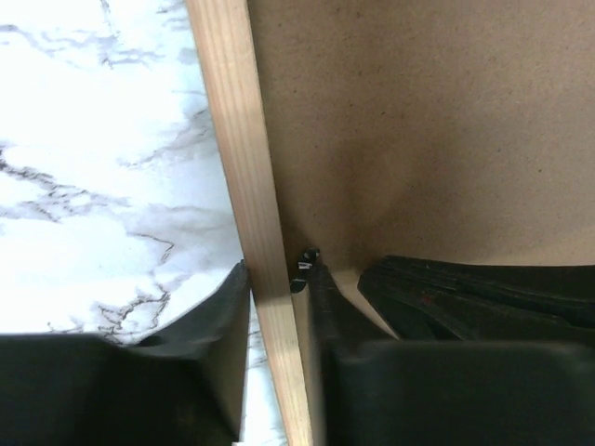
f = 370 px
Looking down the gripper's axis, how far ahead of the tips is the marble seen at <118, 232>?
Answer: 0.7 cm
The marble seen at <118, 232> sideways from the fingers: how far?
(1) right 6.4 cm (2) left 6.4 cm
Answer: 2
